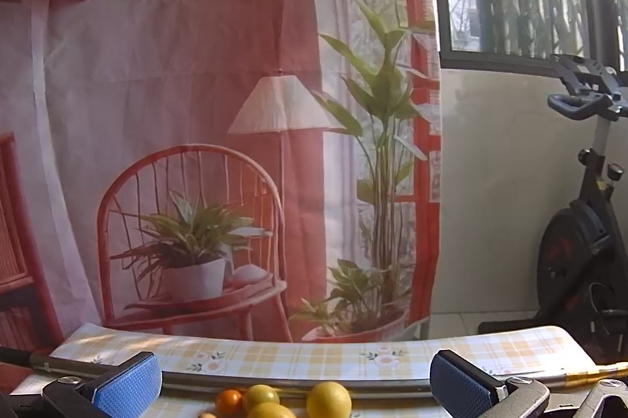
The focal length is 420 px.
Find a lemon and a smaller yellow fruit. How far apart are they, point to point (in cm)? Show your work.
Lemon: at (329, 403), depth ≈ 46.8 cm
Smaller yellow fruit: at (261, 393), depth ≈ 49.7 cm
Gap in the image plane ≈ 8.3 cm
Depth gap = 49.7 − 46.8 = 2.9 cm
Straight-line distance = √(gap in the image plane² + depth gap²) = √(8.3² + 2.9²) = 8.8 cm
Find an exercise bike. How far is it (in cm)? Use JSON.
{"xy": [587, 296], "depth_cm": 76.8}
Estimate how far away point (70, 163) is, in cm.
68.5
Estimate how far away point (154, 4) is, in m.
0.65
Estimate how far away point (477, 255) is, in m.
1.49
